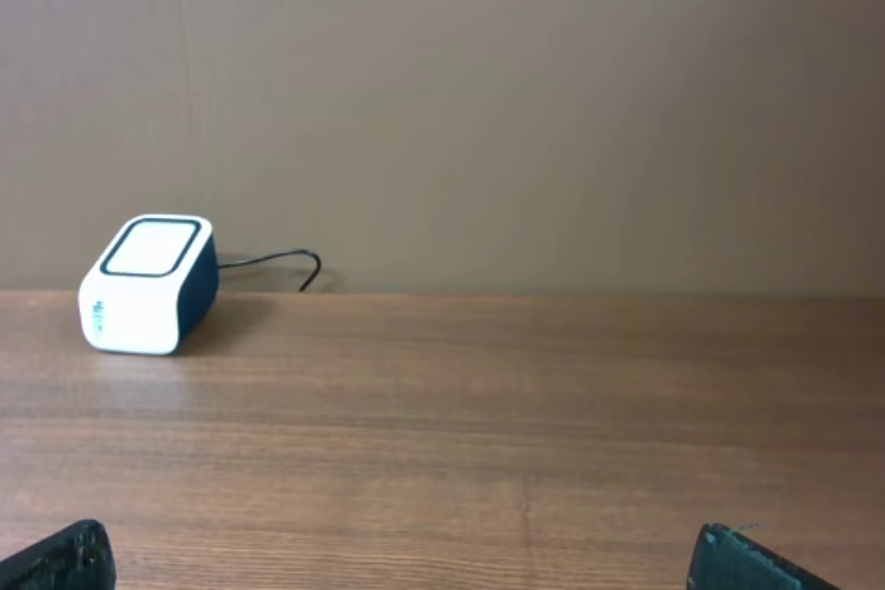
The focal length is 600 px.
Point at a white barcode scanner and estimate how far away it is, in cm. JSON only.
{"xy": [150, 283], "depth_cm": 49.7}
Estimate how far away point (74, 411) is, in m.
0.440
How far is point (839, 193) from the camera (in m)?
0.574
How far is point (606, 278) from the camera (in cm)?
62.6
